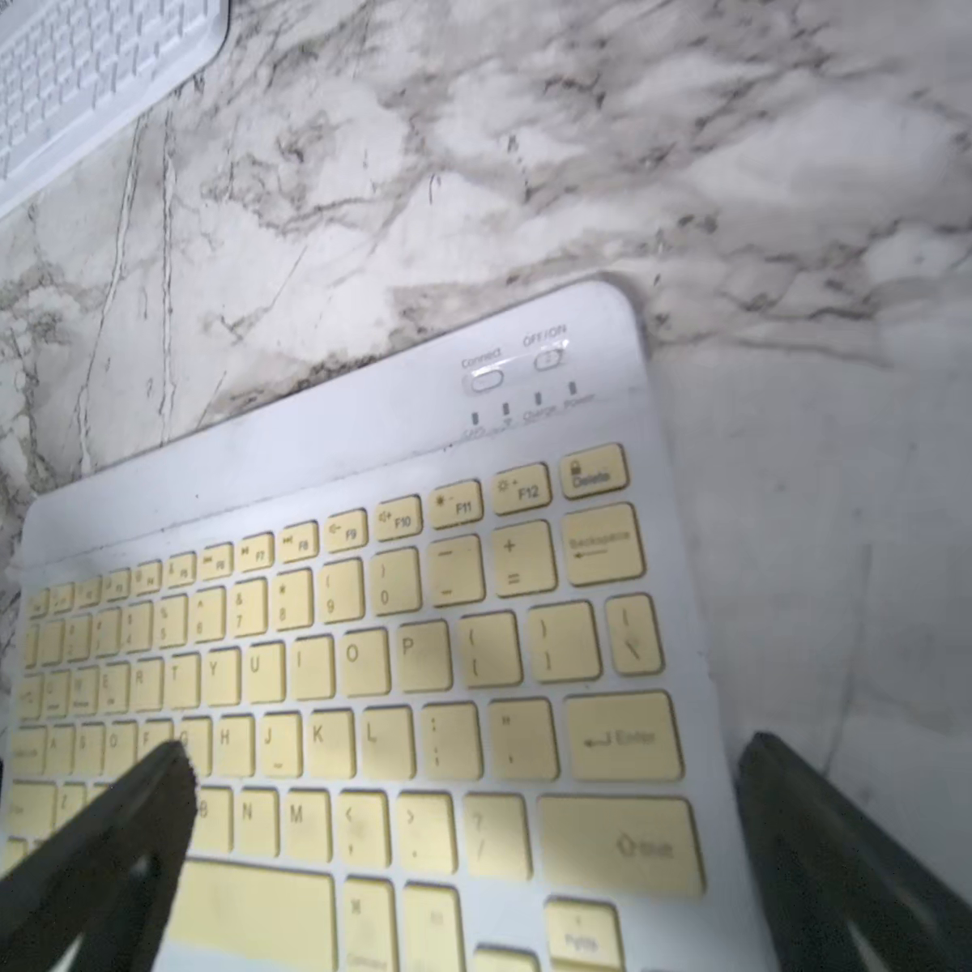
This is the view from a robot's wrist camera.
Is the gripper lined up with the pale yellow keypad near (519, 544) to within 5cm? Format: JSON
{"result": true}

if the hand moves 2cm straight ahead, does it still fall short of the pale yellow keypad near (519, 544)
Format: JSON
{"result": true}

